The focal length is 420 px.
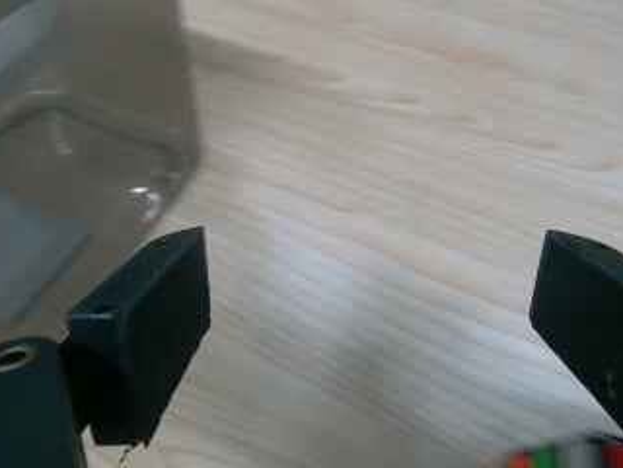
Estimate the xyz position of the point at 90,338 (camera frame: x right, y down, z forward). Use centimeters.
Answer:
(-3.2, 1.5, 6.2)

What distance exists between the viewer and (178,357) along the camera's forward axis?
3.06 inches

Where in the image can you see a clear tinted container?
[36, 176]

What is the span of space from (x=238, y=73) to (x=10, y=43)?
0.155 meters

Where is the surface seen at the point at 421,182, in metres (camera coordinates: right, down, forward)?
(0.058, -0.027, 0.222)

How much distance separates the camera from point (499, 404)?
0.162 m

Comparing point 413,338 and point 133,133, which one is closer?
point 413,338

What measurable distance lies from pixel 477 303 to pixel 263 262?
0.098 metres

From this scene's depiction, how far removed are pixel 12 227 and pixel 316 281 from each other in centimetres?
14.7

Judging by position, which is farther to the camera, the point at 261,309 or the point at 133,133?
the point at 133,133

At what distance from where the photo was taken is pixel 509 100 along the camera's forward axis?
0.848ft

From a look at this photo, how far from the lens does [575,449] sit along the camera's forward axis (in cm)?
14.8

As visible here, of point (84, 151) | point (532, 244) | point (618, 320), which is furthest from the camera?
point (84, 151)

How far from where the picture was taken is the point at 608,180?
0.224 meters

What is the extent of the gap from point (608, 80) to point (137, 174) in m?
0.299

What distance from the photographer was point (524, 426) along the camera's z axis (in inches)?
6.21

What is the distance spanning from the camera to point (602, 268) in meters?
0.071

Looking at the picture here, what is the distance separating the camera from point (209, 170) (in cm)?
22.7
